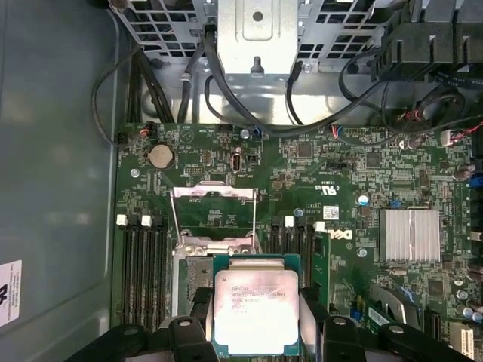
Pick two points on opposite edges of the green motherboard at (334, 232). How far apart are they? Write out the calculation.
True size ≈ 28.8 cm
Edges: (120, 225), (468, 237)
Size in pixels = √((468 - 120)² + (237 - 225)²) = 348 px
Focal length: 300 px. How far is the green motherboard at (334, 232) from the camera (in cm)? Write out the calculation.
Distance = focal length × true size / size in pixels = 300 × 28.8 / 348 = 24.8 cm
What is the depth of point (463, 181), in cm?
25.1
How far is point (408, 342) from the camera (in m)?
0.098
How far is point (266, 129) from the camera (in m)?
0.234
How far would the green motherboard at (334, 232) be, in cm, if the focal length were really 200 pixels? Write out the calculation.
Distance = focal length × true size / size in pixels = 200 × 28.8 / 348 = 16.6 cm
